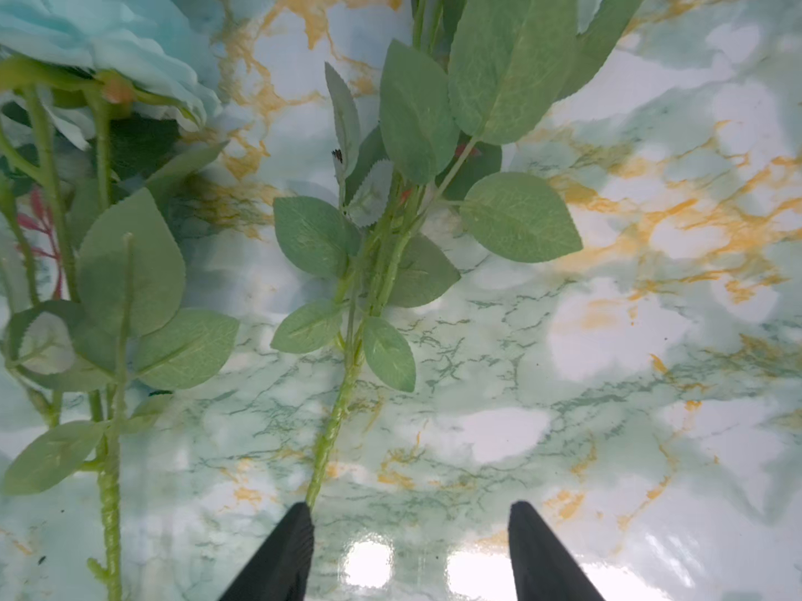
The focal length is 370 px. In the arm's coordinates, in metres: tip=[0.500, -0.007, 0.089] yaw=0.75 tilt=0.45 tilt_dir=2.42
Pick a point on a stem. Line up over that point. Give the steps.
Stem: at (36, 112)
Where the gripper would land: (410, 426)
Gap right in the picture ≈ -0.132 m
Gap up in the picture ≈ 0.116 m
Picture right, in the arm's axes = (cos(yaw), sin(yaw)) = (cos(0.75), sin(0.75)) = (0.732, 0.682)
Picture up, in the arm's axes = (-sin(yaw), cos(yaw)) = (-0.682, 0.732)
Move = gap right * picture right + gap up * picture up = -0.132 * (0.732, 0.682) + 0.116 * (-0.682, 0.732) = (-0.176, -0.005) m
Goal = tip + move = (0.500, -0.007) + (-0.176, -0.005) = (0.324, -0.012) m
Length of the move = sqrt((-0.176)^2 + (-0.005)^2) = 0.176 m
Lined up to begin with (within 0.02 m)? 0.176 >= 0.02, so no
